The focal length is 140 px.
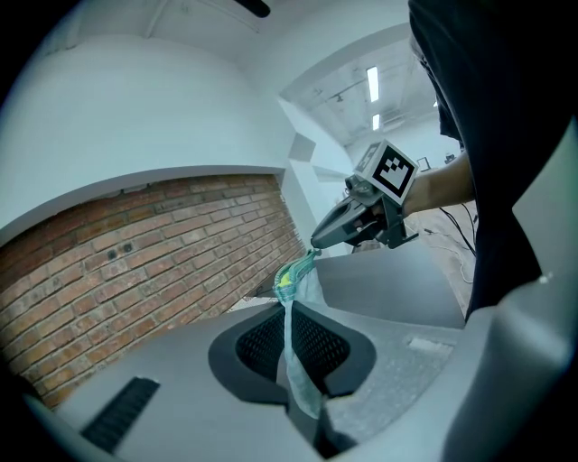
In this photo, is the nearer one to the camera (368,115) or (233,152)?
(233,152)

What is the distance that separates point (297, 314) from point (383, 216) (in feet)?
0.596

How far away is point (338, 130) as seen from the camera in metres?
3.393

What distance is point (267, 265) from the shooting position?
85.1 centimetres

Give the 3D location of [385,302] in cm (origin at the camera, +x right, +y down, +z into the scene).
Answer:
(25.6, 18.6, 29.6)

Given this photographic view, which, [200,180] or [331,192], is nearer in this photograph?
[200,180]

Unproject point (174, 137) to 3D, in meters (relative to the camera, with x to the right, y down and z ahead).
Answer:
(-0.509, -0.428, 0.432)

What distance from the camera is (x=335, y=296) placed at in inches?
16.39

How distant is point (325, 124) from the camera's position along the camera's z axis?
3036 mm

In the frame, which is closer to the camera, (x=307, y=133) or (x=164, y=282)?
(x=164, y=282)

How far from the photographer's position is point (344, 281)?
0.470 metres

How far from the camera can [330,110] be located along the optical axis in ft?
8.140

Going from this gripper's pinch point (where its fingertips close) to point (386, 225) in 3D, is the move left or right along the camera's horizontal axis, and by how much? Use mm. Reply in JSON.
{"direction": "right", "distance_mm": 141}

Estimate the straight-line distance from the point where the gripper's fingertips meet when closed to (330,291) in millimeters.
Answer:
402

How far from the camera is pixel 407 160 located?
0.134 metres

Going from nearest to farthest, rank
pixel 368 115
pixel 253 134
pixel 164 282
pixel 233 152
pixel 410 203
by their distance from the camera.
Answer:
1. pixel 410 203
2. pixel 164 282
3. pixel 233 152
4. pixel 253 134
5. pixel 368 115

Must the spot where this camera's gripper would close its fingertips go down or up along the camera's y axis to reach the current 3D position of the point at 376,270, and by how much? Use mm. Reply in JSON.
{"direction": "down", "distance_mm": 84}

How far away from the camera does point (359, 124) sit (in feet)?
10.529

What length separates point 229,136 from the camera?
677 mm

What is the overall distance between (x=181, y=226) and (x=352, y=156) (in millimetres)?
4929

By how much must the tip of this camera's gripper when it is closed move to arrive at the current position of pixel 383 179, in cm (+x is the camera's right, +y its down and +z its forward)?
(11.2, -12.2, 3.7)

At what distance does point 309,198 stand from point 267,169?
0.397 metres

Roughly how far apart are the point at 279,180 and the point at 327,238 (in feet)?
3.392

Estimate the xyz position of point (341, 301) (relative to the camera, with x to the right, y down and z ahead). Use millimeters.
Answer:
(164, 213, 379)

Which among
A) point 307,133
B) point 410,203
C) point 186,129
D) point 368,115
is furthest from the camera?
point 368,115

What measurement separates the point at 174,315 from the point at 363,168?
75.1cm

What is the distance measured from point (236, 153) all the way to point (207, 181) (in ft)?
0.747
